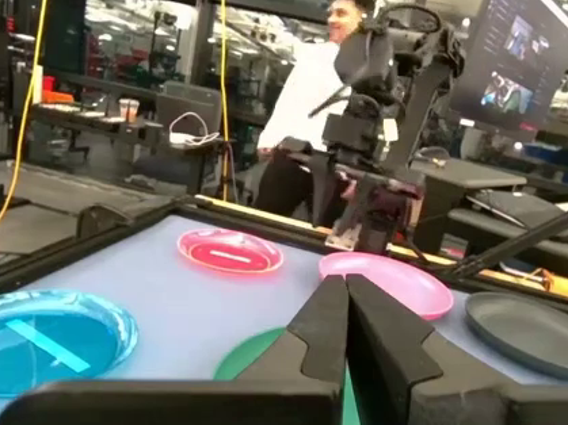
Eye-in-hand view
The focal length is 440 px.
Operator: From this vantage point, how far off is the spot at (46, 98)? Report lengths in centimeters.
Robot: 211.7 cm.
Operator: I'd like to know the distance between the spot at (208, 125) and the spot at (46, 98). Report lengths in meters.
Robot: 0.762 m.
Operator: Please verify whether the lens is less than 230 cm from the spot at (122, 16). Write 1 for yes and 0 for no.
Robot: 0
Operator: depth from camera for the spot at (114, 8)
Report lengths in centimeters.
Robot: 354.1 cm.
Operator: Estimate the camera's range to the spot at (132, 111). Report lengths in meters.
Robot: 2.221 m.
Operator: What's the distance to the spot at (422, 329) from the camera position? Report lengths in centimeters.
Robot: 7.3 cm.
